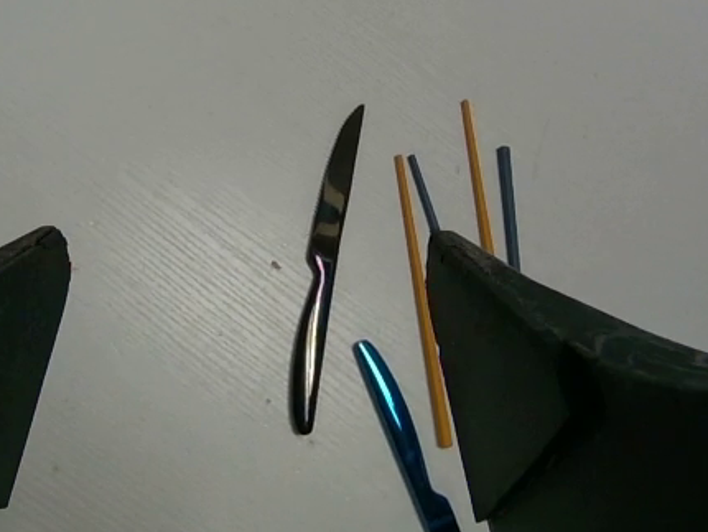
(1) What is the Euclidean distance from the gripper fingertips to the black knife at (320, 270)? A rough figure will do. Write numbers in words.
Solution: twenty-six centimetres
